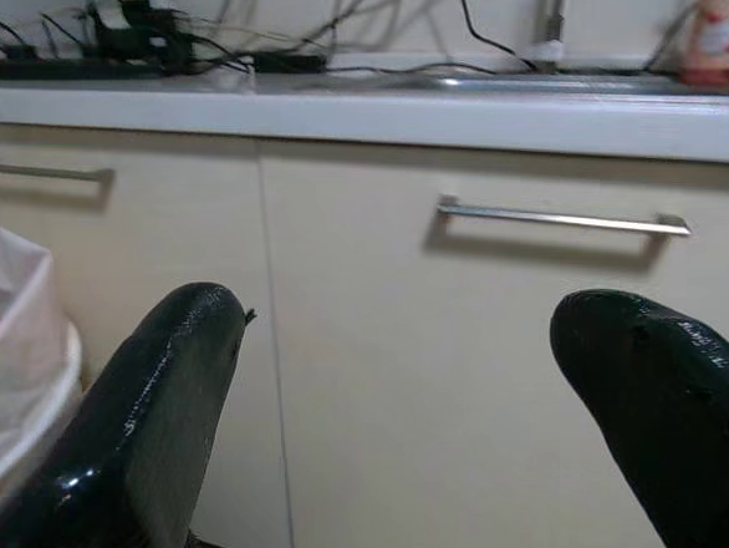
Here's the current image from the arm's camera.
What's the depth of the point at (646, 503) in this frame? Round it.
3 inches
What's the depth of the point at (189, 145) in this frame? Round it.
20 inches
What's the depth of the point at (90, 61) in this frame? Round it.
31 inches
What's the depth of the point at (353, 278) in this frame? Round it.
20 inches
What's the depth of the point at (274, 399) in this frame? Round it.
24 inches
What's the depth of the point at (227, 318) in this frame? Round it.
4 inches
